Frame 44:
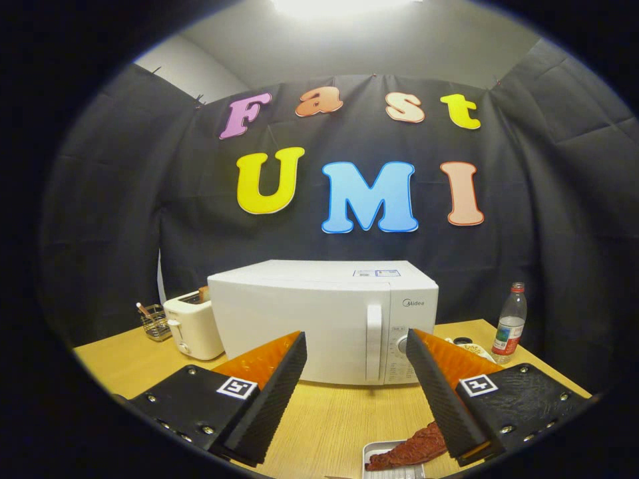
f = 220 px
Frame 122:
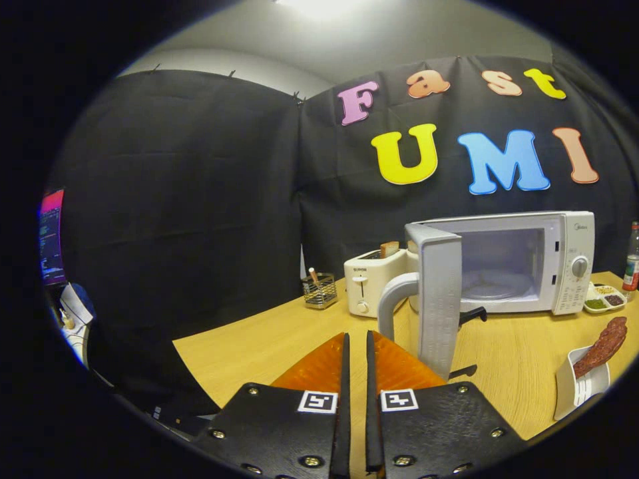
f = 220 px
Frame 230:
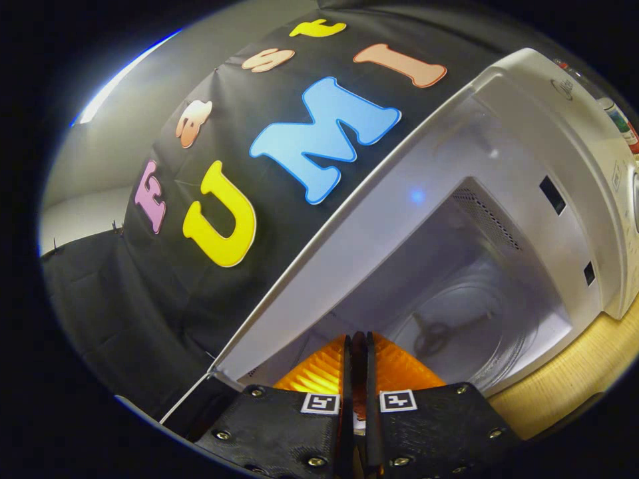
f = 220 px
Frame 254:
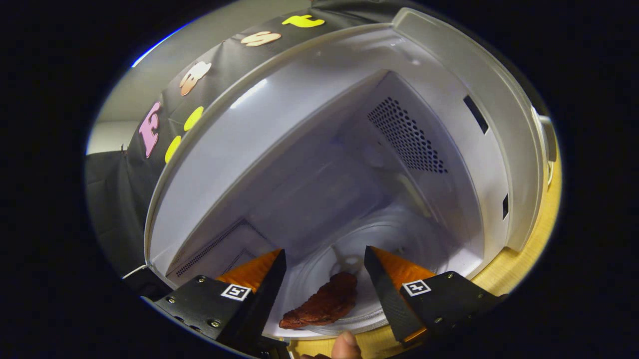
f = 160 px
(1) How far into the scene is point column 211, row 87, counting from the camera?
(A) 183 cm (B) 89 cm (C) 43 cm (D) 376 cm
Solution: (C) 43 cm
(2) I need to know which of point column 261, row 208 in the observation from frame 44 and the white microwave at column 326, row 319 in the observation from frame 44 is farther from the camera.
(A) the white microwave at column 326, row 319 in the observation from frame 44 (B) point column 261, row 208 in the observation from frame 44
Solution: (B) point column 261, row 208 in the observation from frame 44
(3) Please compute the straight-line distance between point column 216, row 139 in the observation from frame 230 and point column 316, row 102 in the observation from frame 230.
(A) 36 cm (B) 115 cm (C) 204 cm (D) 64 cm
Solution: (A) 36 cm
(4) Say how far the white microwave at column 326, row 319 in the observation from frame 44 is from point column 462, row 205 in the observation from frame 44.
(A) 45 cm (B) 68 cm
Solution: (B) 68 cm
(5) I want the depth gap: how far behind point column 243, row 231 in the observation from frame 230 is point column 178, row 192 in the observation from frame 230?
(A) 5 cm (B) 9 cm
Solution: (B) 9 cm
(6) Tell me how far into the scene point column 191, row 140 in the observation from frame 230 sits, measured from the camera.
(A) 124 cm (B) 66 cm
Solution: (B) 66 cm
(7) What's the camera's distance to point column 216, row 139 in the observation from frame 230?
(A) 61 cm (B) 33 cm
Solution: (A) 61 cm
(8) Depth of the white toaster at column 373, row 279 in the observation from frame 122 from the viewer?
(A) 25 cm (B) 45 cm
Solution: (B) 45 cm
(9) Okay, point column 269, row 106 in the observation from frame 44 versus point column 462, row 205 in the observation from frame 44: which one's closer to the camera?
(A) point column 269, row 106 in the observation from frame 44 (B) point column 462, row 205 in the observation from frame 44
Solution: (B) point column 462, row 205 in the observation from frame 44
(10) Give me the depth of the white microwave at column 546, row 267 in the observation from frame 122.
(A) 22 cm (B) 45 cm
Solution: (A) 22 cm
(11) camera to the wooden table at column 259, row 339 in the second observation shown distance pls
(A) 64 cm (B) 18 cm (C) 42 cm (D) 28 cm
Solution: (C) 42 cm
